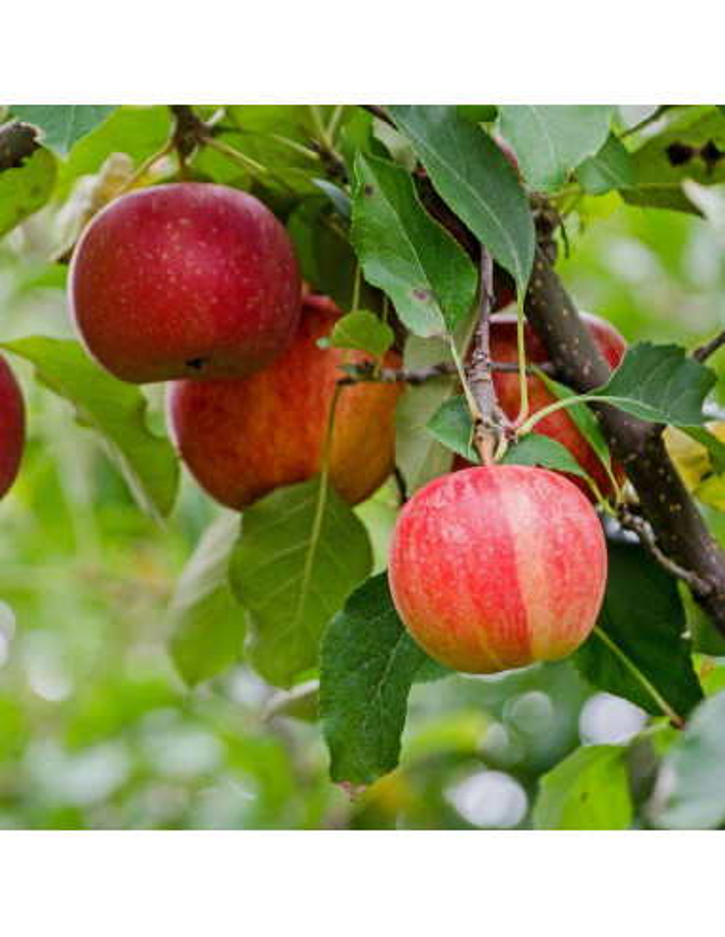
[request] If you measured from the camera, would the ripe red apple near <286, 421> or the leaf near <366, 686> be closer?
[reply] the leaf
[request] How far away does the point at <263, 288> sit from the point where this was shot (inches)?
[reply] roughly 26.9 inches
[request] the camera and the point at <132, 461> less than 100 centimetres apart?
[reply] yep
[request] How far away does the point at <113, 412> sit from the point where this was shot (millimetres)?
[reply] roughly 766 millimetres
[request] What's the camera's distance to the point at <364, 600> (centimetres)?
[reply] roughly 62.0 centimetres
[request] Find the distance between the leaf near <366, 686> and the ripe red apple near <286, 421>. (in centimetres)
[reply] roughly 15.4 centimetres
